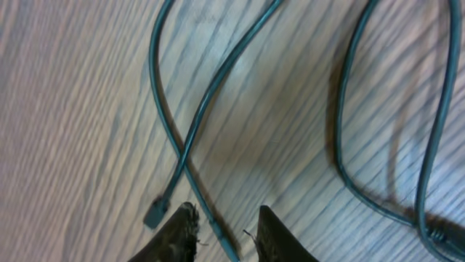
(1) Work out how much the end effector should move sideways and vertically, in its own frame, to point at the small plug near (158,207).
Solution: 5.2 centimeters to the left; 5.1 centimeters down.
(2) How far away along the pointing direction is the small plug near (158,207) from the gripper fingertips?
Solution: 5.9 centimeters.
